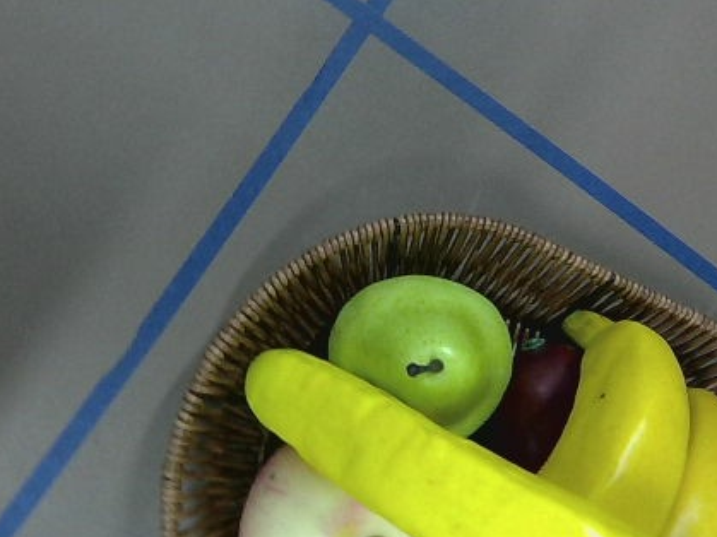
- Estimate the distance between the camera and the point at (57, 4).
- 335 millimeters.
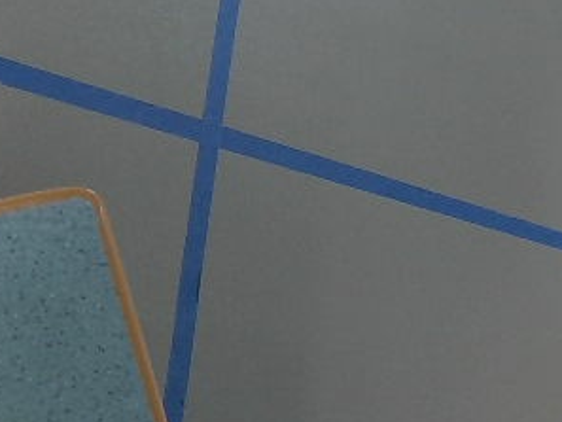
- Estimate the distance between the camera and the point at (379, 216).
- 435 millimeters.
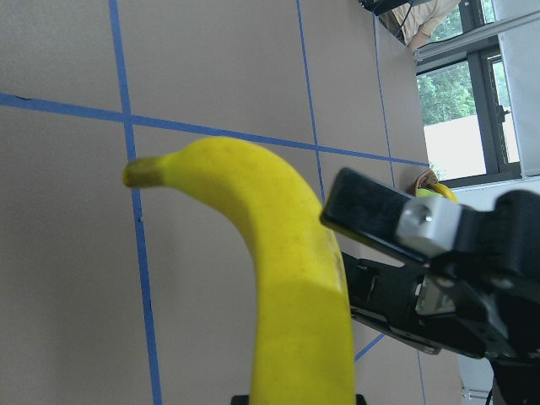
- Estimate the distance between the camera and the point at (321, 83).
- 769 millimeters.
